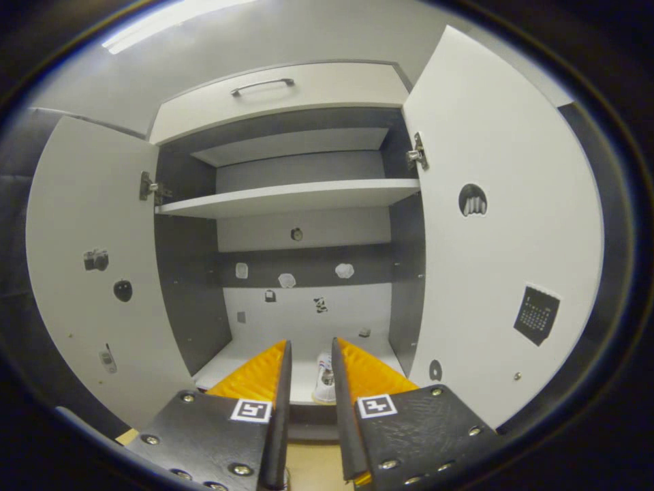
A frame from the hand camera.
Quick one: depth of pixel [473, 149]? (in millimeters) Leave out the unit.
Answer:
156
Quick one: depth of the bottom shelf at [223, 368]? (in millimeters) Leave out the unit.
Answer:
436
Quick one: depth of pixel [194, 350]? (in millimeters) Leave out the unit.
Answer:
402
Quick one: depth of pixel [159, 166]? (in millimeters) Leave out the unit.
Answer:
332
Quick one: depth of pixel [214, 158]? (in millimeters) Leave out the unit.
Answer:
520
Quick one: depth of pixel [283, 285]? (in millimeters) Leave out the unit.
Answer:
602
